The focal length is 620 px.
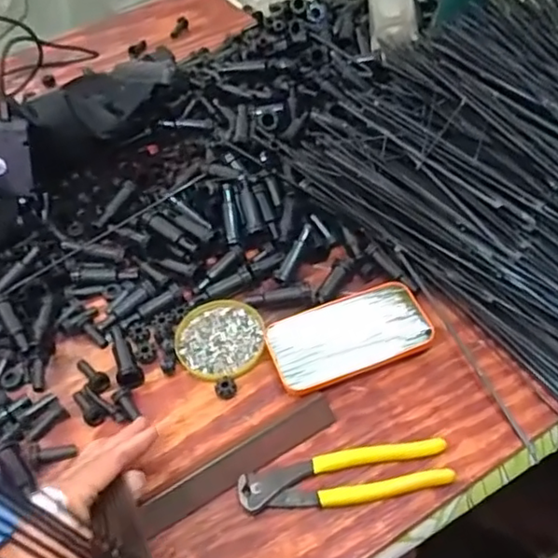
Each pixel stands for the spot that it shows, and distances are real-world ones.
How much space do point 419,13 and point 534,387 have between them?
2.080ft

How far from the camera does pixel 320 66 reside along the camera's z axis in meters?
0.786

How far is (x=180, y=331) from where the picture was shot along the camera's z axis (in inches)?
23.14

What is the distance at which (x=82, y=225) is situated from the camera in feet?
2.299

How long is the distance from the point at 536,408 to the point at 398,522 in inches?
6.14

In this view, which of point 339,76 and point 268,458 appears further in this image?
point 339,76

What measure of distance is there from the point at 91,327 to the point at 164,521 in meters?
0.212

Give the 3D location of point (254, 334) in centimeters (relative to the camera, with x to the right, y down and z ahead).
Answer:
(-2.3, 5.3, 58.4)

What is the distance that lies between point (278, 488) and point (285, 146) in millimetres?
393

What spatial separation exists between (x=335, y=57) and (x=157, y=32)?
33.3 cm

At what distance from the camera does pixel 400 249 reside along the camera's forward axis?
2.001 ft

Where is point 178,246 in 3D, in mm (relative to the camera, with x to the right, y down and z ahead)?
(-104, -33, 643)

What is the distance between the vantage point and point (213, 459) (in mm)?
503

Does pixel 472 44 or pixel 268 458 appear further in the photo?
pixel 472 44

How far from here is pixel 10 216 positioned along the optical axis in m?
0.676

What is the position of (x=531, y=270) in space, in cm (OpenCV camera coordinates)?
(23.9, -0.8, 58.3)

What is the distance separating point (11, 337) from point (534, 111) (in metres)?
0.564

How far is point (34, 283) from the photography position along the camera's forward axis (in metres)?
0.615

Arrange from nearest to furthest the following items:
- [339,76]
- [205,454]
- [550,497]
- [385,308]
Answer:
[205,454] → [385,308] → [339,76] → [550,497]

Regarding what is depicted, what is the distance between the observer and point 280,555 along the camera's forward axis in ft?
1.505

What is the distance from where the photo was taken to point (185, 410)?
54.7 cm

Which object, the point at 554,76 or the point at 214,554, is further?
the point at 554,76

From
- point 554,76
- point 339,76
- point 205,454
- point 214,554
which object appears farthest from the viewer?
point 339,76
